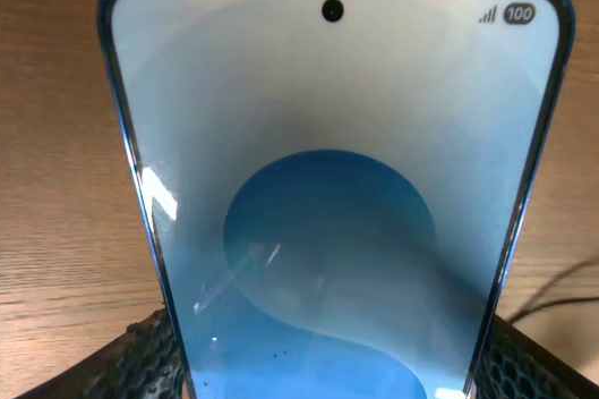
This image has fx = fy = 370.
fingertips to the phone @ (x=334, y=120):
5.7 cm
